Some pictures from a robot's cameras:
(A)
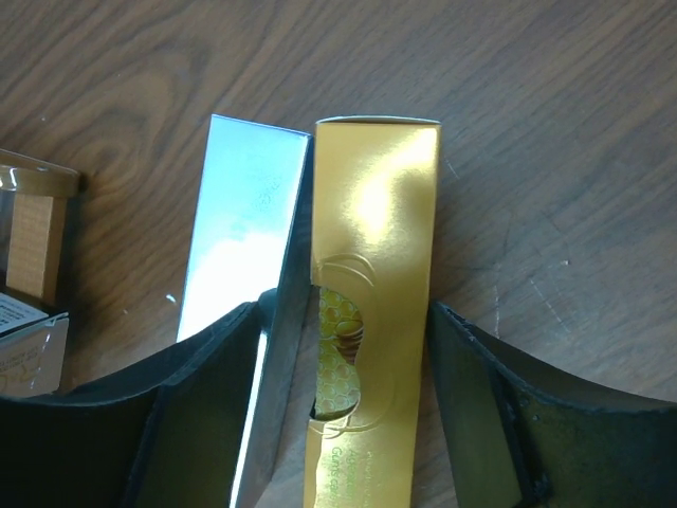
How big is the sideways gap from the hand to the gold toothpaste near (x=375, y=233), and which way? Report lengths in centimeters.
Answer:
1.1 to the right
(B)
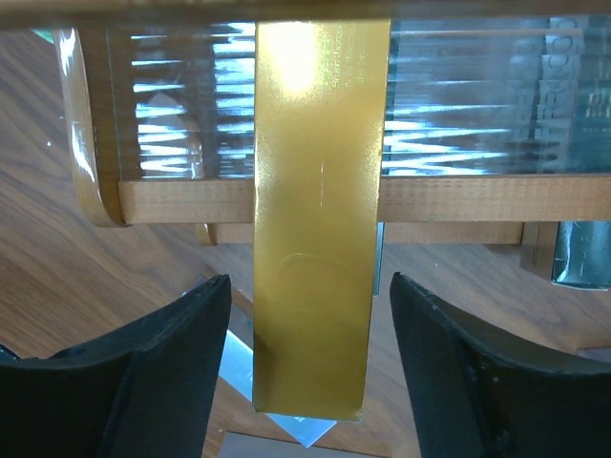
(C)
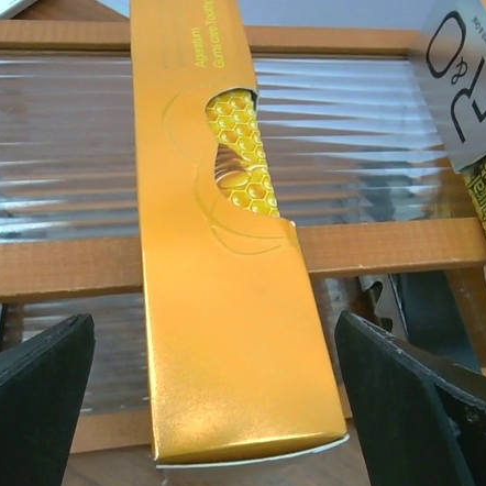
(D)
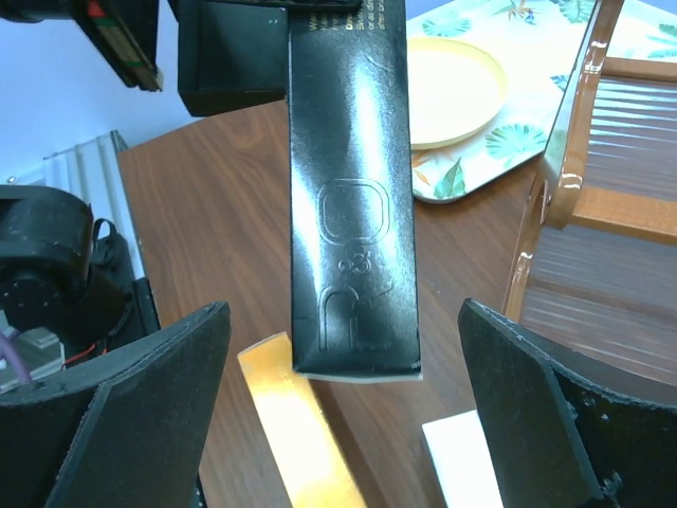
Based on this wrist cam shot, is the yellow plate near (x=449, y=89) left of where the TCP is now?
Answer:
No.
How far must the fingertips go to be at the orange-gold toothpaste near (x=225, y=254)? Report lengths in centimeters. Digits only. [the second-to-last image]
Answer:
5.1
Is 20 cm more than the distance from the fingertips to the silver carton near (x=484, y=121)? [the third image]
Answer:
Yes.
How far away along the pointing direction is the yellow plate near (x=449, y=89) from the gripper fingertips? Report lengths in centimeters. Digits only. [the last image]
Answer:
40.0
